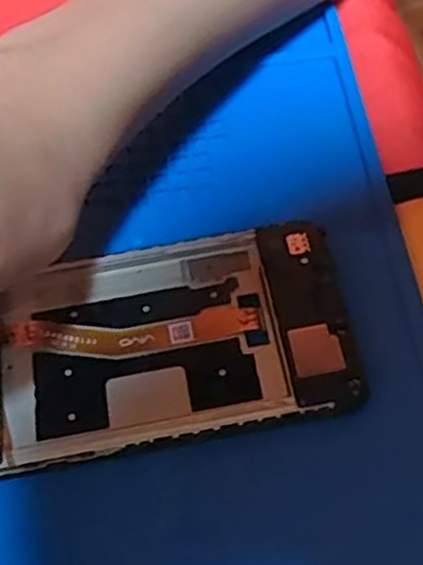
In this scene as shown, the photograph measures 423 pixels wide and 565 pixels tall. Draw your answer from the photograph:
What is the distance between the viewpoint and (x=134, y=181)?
0.879ft

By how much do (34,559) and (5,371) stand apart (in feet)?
0.200

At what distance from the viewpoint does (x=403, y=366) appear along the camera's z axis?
0.206 meters

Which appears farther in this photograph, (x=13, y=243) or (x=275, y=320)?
(x=275, y=320)

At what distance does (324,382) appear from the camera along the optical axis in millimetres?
199

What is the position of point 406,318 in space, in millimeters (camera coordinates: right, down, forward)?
(60, 11, 215)

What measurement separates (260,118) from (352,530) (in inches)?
6.51

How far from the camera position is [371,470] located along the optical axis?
0.188 meters

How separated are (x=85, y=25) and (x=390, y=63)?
0.130 meters

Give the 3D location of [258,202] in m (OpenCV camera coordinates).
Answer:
(0.016, -0.026, 0.250)

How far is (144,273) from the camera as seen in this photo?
0.774 feet

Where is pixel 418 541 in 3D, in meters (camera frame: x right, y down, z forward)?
(0.055, 0.068, 0.174)

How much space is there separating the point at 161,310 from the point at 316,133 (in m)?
0.094

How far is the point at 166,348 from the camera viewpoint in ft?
0.712

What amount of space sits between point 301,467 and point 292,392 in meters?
0.022

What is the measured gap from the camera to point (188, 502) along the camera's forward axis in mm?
185

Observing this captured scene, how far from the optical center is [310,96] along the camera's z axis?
28.6 cm

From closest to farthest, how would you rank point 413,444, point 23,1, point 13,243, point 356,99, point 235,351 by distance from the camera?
point 13,243, point 413,444, point 235,351, point 356,99, point 23,1

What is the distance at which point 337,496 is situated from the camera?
0.185 meters

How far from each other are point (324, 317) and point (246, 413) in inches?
1.54

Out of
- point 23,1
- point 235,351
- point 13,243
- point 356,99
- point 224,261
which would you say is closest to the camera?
point 13,243

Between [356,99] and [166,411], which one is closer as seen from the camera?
[166,411]

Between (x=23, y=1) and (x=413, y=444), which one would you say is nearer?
(x=413, y=444)
